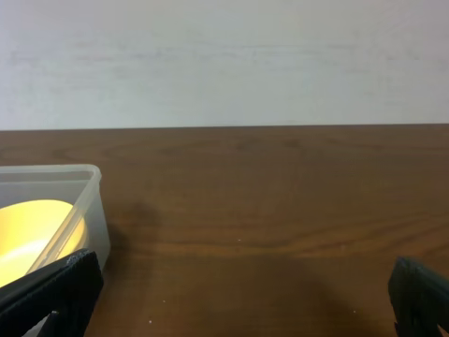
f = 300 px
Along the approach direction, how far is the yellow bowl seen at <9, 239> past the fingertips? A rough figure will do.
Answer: 6 inches
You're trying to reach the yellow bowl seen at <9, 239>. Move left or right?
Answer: left
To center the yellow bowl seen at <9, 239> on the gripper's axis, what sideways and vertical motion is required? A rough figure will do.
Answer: left 9 inches, then down 5 inches
